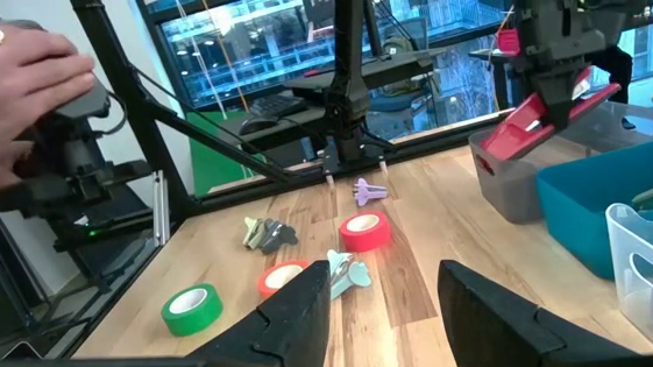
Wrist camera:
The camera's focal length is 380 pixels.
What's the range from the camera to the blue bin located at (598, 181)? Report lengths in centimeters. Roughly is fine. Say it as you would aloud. forty centimetres
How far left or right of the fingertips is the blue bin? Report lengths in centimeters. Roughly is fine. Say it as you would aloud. right twenty-five centimetres
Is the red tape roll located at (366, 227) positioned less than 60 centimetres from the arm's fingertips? yes
